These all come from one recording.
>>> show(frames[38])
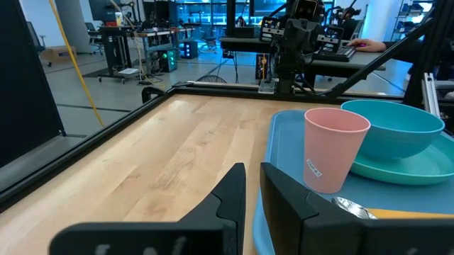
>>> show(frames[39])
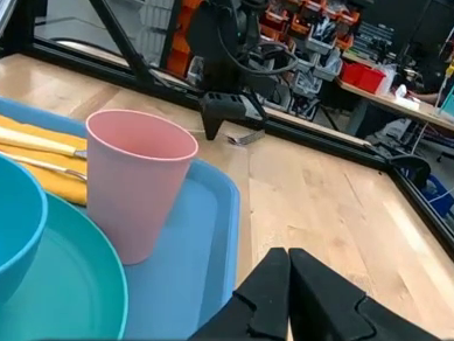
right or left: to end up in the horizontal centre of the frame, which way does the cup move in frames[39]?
right

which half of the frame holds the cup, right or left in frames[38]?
right

